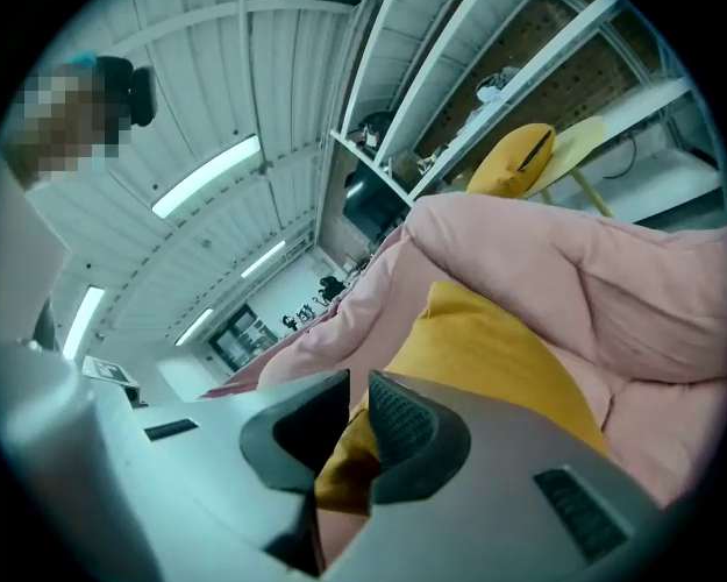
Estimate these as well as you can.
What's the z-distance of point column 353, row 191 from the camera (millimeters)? Approximately 2123mm.
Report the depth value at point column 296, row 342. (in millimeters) Approximately 240mm.
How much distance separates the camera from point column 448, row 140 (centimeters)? Approximately 126.1cm.
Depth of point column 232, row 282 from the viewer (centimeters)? Approximately 349.0cm.
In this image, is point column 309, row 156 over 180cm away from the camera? Yes.
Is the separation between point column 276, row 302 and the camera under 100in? No.
